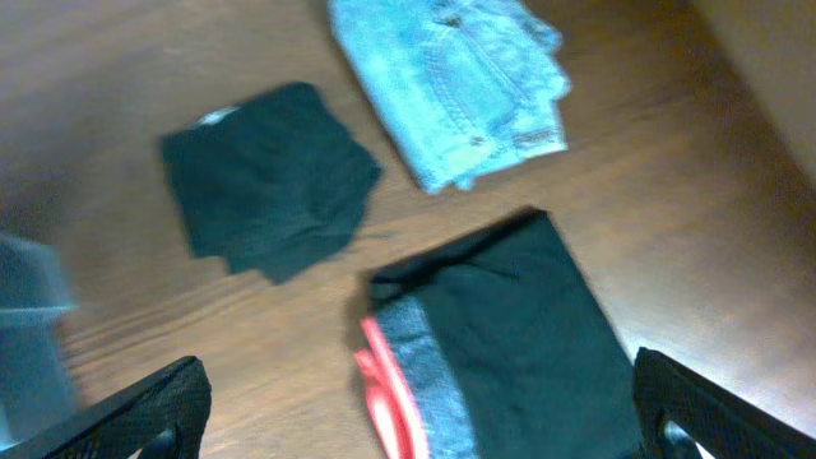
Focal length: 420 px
Operator: up or down, gripper frame, gripper line to the blue garment at (x=466, y=83), how far
Answer in mm. Positive means up.
Robot: 37
Operator: how far forward along the approach axis is the blue garment at (x=466, y=83) relative to the finger tips
Answer in mm.
Robot: 303
Operator: In this wrist-cam shot, is the black cloth at (x=519, y=325) on the left or the right side of the fingers?
Robot: right
Operator: need to line the fingers up with the blue garment at (x=466, y=83), which way, left or right?
Robot: right
Operator: What advance is still needed to bring the fingertips level with the black cloth at (x=519, y=325)? Answer in mm.
Robot: 201
Operator: Looking at the gripper, is the black garment at (x=273, y=174) off to its left or its right?
Robot: left
